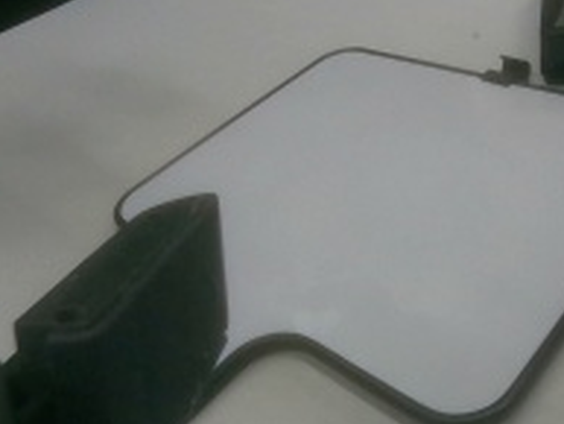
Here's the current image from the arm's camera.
the point at <498, 19> distance from viewpoint (cm): 34.6
closer one (the point at <463, 203>, the point at <220, 80>): point at <463, 203>
straight-line distance the point at <498, 19> to the point at <463, 203> (cm): 16.4
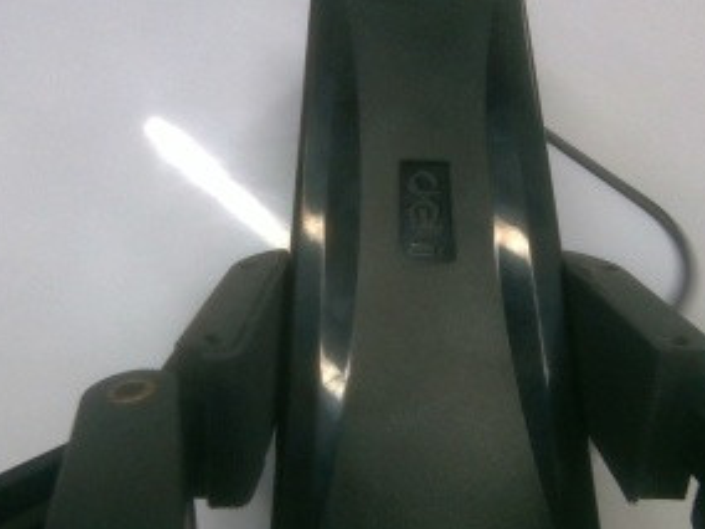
the whiteboard eraser at <425, 264> distance from viewpoint (cm): 8.5
closer one (the point at <539, 58>, the point at <348, 343>): point at <348, 343>
straight-line distance the whiteboard eraser at <425, 264> to the point at <274, 363> (cm): 2.8
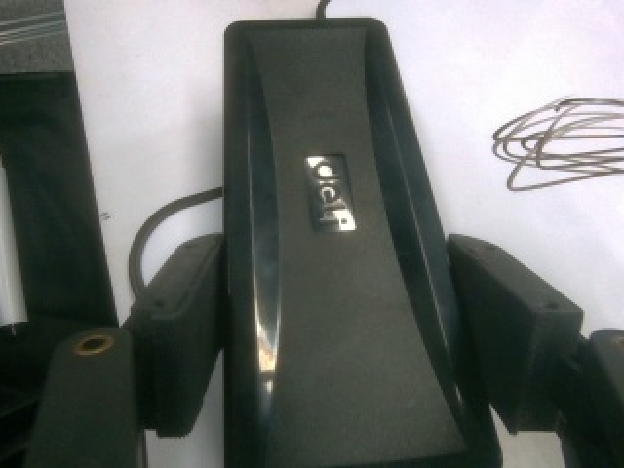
the black eraser block at <336, 234> distance from viewpoint (cm): 8.6
closer one (the point at <254, 45>, the point at <543, 320>): point at <543, 320>
straight-line distance the point at <482, 205> to the black eraser block at <336, 234> (cm): 7.2
